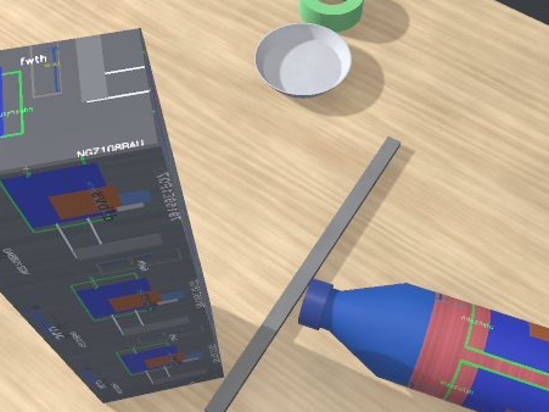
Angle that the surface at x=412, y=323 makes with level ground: 10 deg
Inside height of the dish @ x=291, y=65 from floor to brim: 1.0 cm
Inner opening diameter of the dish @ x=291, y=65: 7.6 cm
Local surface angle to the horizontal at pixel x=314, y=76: 0 deg
